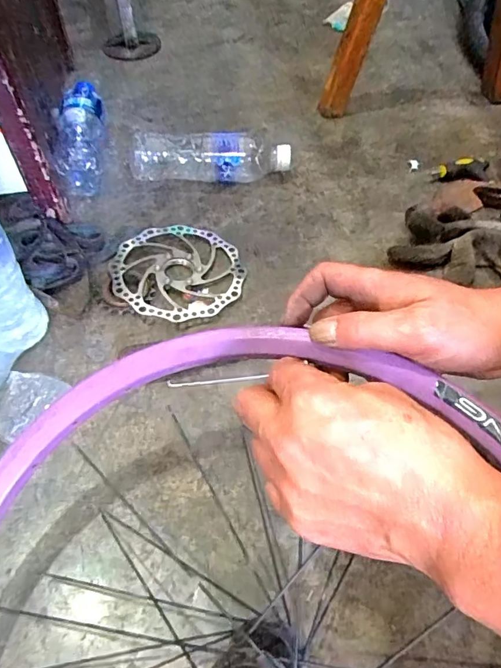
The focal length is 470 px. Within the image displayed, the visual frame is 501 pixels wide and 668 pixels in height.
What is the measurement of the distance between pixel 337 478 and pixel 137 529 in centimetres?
23.8

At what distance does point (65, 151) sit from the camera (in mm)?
597

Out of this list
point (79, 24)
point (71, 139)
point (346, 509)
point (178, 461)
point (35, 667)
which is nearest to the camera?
point (346, 509)

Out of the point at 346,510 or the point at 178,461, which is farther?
the point at 178,461

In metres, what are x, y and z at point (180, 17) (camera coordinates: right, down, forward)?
(-0.140, -0.635, 0.939)

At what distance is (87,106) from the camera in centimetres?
66.9

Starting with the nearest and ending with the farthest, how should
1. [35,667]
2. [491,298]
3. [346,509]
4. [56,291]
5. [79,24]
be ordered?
[346,509], [491,298], [35,667], [56,291], [79,24]

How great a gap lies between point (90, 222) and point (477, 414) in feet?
1.626

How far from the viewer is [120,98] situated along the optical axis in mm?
759

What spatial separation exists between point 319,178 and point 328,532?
1.783 ft

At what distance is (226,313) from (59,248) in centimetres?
21.5

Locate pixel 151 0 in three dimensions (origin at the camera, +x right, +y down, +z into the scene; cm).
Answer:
(-20.8, -70.4, 98.8)

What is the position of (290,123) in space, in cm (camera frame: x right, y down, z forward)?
(6.3, -33.1, 73.8)

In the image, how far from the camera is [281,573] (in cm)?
37.3

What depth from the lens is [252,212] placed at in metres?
0.615

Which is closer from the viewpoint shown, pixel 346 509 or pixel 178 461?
pixel 346 509

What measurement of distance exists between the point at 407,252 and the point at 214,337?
33.3 cm

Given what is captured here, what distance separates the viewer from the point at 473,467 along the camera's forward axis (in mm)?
204

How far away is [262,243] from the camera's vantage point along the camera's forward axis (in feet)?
1.927

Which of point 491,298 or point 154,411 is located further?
point 154,411

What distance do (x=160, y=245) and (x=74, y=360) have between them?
17.5cm

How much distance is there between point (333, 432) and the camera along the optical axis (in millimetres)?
221

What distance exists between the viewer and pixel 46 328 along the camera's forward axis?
1.634 feet
